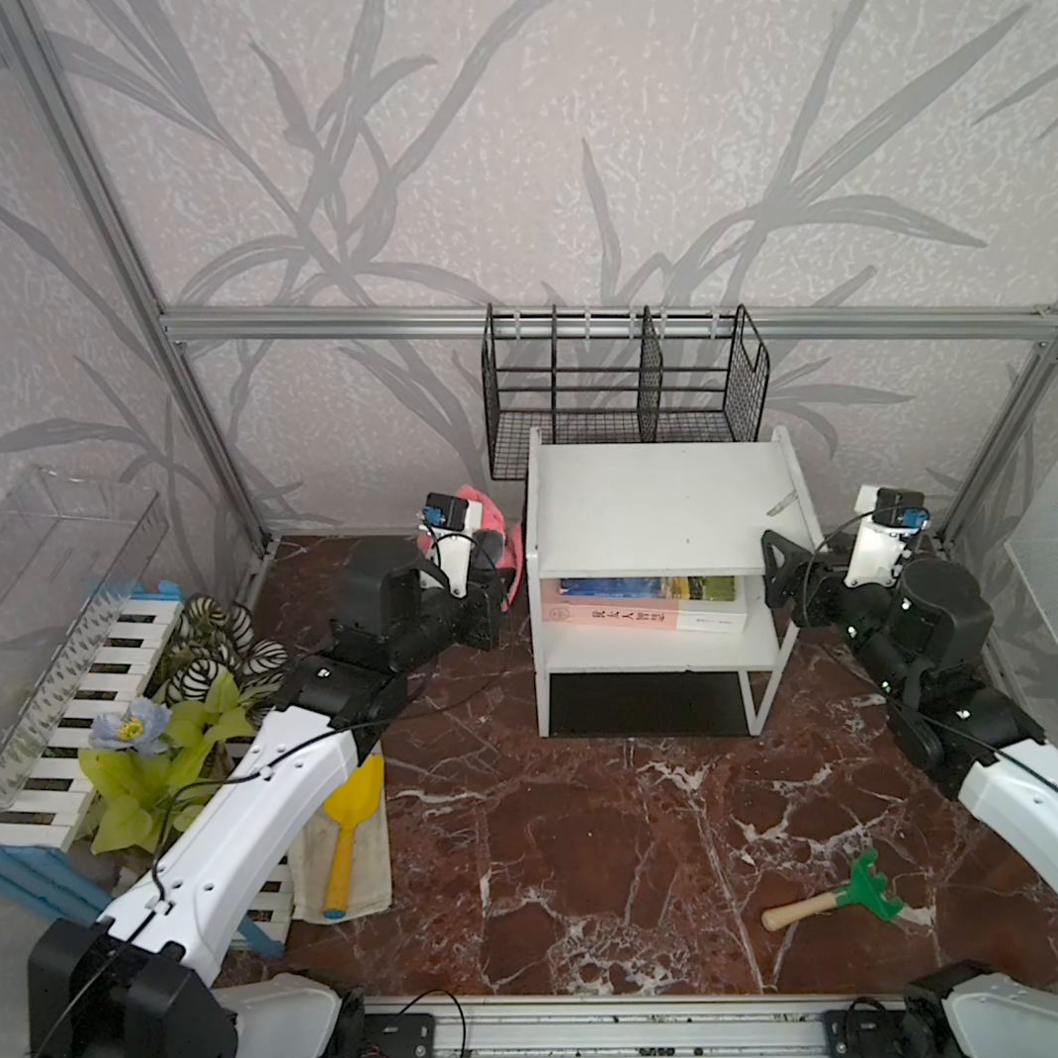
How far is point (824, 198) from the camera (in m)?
0.872
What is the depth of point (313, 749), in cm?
51.1
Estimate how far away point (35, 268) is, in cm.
76.8
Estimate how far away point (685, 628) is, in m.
0.884
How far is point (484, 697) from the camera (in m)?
1.033
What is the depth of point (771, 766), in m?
0.966
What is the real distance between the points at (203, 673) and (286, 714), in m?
0.247
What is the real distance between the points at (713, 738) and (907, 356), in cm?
60.5
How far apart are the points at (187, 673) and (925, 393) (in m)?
1.043
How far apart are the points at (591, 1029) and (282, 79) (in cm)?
106.7
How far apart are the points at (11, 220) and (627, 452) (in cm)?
67.8
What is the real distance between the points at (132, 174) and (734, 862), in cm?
107.2
